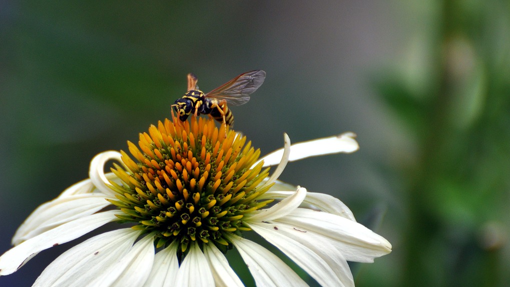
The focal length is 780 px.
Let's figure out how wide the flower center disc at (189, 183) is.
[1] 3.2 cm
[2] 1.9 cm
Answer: [1] 3.2 cm
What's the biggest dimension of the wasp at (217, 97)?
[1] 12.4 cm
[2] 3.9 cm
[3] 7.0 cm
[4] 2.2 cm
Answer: [4] 2.2 cm
